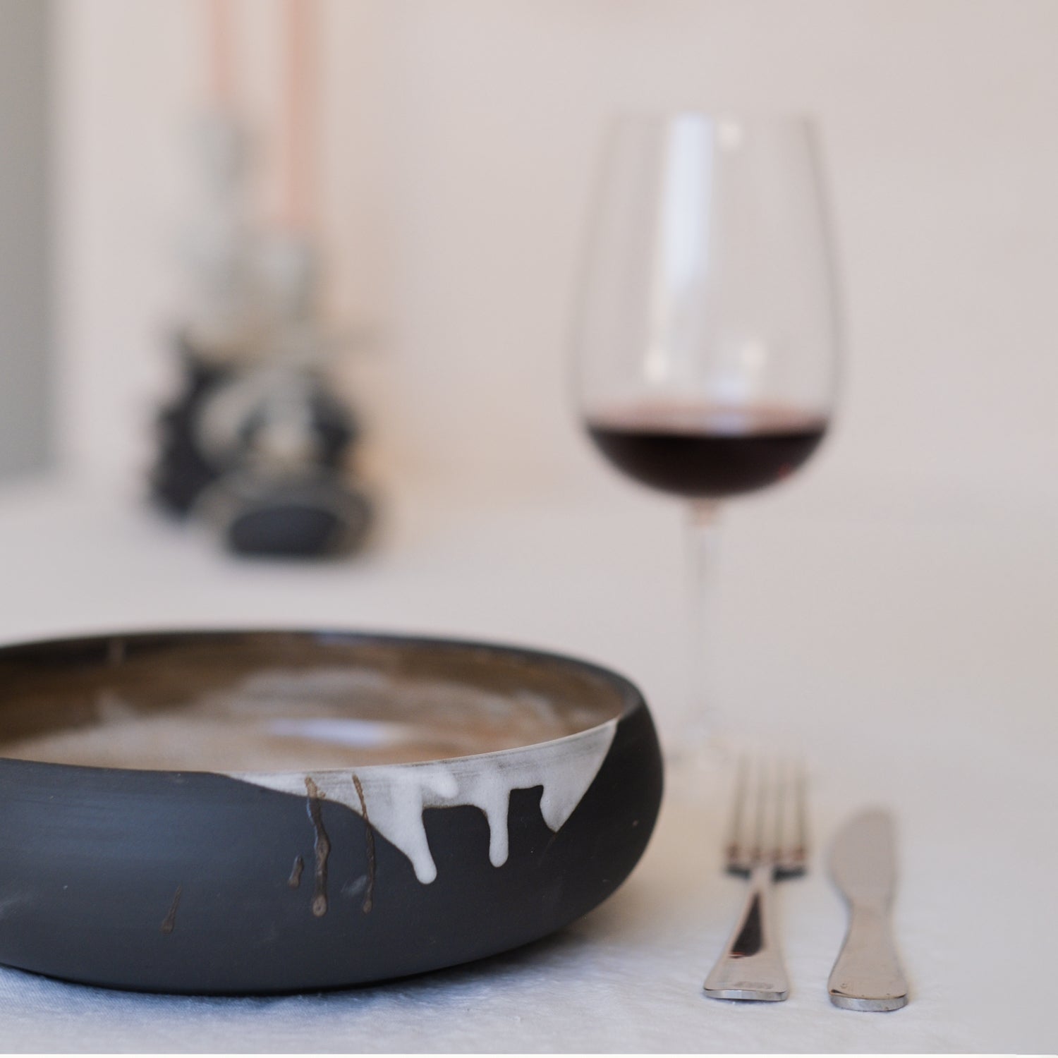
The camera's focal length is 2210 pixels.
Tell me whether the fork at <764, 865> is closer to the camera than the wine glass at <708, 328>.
yes

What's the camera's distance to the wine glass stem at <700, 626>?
80.4 centimeters

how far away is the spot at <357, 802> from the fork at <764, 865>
16.7 centimeters

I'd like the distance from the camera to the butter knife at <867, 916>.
60.5 centimeters

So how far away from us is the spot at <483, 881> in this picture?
53.5 centimeters

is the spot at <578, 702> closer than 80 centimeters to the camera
yes

